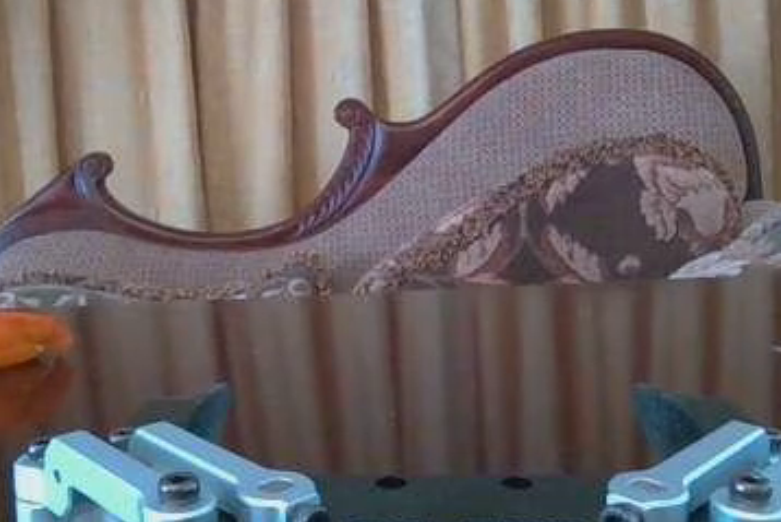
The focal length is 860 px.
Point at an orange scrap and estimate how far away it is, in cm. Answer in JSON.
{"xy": [7, 337], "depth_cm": 45.4}
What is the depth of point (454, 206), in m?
1.677
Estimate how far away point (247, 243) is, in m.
1.770
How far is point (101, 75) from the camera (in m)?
2.340
